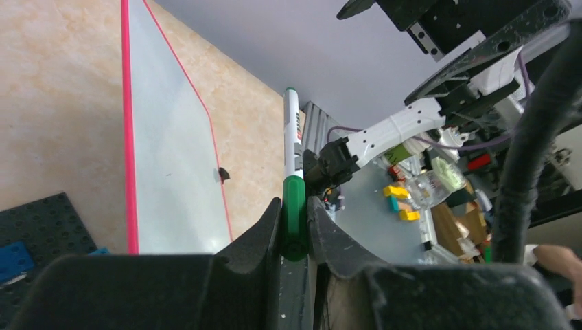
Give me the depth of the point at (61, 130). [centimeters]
About 43.6cm.
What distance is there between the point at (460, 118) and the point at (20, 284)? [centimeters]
Looks like 69.4cm.
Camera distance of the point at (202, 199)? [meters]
Somewhere near 0.393m.
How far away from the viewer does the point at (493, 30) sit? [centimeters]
24.2cm.
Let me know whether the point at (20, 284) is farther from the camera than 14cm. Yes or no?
Yes
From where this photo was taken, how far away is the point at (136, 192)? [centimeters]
Its depth is about 22.1cm.
